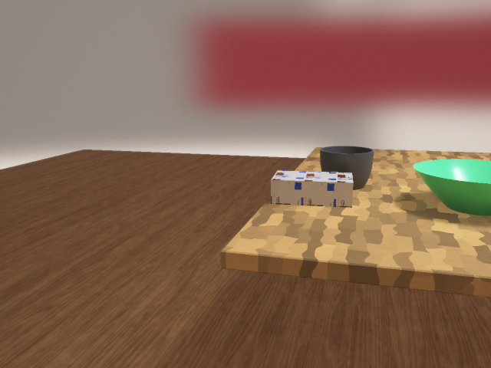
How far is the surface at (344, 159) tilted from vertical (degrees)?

2

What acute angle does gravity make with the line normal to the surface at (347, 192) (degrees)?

90

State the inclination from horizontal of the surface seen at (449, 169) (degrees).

50

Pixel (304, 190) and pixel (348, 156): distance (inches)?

7

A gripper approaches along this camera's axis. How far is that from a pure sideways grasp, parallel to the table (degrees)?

13

